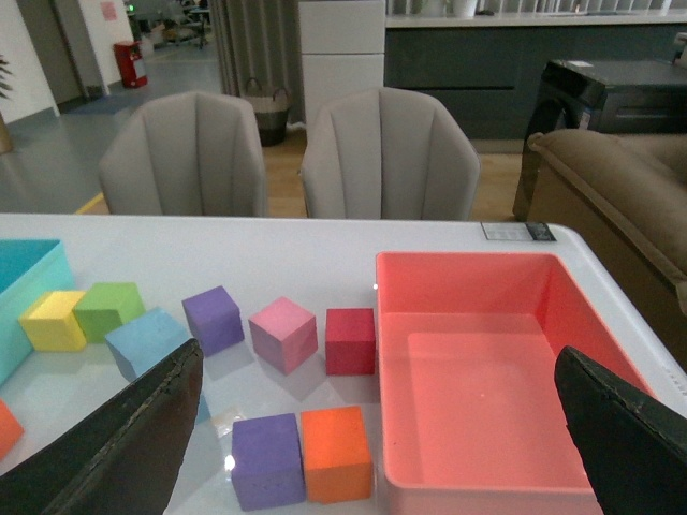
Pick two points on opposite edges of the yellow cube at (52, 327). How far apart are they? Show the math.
True size: about 8.1 cm
Opposite edges: (52, 292), (52, 351)
Size in the image = 351 - 292 = 59 px
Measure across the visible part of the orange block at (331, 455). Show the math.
True size: about 6.0 cm
Opposite edges: (304, 458), (370, 451)
Size in the image = sqrt((370 - 304)^2 + (458 - 451)^2) = 66 px
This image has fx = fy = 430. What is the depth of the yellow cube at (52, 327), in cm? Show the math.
Distance = focal length * true size / size in the image = 430 * 8.1 / 59 = 59.0 cm
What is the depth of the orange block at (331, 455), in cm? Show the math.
Distance = focal length * true size / size in the image = 430 * 6.0 / 66 = 39.1 cm
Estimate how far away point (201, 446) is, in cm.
46.2
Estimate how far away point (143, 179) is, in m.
1.22
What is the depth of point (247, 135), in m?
1.11
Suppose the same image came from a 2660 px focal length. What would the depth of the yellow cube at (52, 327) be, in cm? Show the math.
Distance = focal length * true size / size in the image = 2660 * 8.1 / 59 = 365.2 cm
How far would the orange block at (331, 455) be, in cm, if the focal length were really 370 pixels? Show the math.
Distance = focal length * true size / size in the image = 370 * 6.0 / 66 = 33.6 cm
